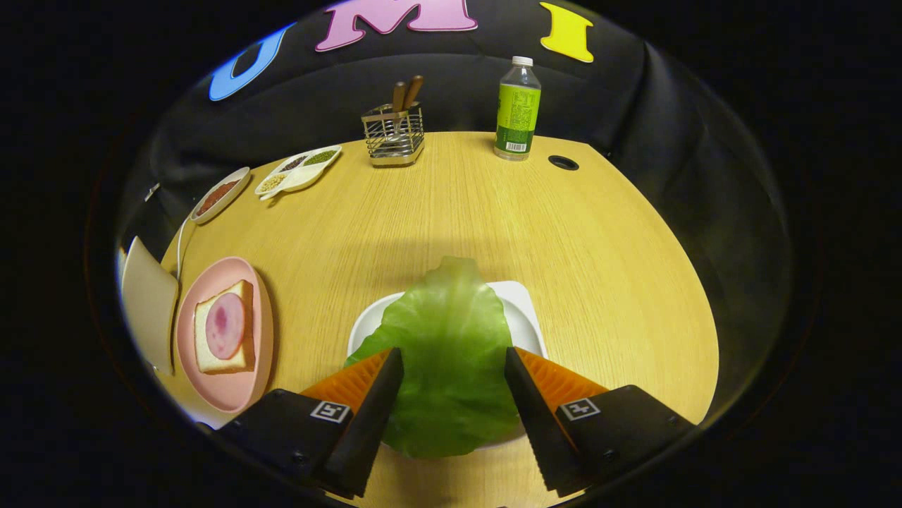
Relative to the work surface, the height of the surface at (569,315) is 0 mm.
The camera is 169 mm above the work surface.
